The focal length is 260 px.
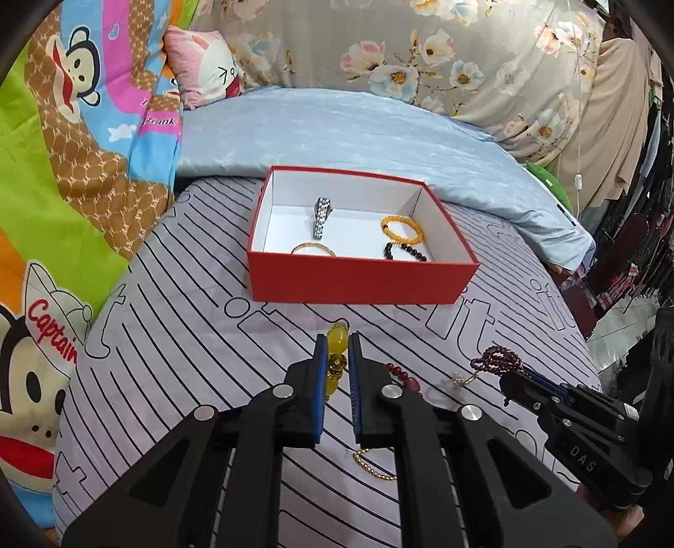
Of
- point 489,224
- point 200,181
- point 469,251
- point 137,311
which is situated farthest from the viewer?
point 489,224

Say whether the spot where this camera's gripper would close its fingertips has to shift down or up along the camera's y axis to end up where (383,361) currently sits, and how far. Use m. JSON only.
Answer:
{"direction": "down", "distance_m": 0.046}

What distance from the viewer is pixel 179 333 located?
205mm

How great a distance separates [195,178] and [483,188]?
598 mm

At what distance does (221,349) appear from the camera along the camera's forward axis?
0.21m

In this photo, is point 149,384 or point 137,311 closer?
point 149,384

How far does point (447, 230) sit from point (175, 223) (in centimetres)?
36.6

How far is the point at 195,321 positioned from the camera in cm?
21.7

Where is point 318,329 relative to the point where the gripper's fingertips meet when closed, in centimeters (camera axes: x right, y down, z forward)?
(-1.8, 1.7, 10.9)

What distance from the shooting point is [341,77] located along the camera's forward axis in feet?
2.92

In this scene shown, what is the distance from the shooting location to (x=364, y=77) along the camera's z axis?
0.89 metres

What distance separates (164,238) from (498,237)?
1.784 feet

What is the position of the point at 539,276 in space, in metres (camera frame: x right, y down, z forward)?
(0.359, 0.005, 0.358)

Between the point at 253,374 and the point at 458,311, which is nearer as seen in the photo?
the point at 253,374

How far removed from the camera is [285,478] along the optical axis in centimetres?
14.4

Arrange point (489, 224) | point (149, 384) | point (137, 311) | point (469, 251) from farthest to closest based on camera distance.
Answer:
1. point (489, 224)
2. point (469, 251)
3. point (137, 311)
4. point (149, 384)

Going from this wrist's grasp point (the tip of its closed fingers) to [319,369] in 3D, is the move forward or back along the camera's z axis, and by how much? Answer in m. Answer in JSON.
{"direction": "back", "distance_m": 0.038}

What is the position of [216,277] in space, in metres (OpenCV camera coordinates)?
(-0.130, 0.004, 0.258)

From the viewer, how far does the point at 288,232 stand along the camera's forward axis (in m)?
0.33

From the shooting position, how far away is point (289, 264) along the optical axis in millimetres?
214

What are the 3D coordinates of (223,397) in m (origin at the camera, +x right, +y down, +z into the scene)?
(-0.092, 0.100, 0.179)

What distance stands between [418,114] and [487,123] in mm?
404

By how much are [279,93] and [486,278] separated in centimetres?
96.0

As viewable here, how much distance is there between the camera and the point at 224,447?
63 millimetres

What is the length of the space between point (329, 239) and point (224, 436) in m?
0.29

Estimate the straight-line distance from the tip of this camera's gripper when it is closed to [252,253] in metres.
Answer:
0.11

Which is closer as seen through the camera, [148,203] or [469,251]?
[469,251]
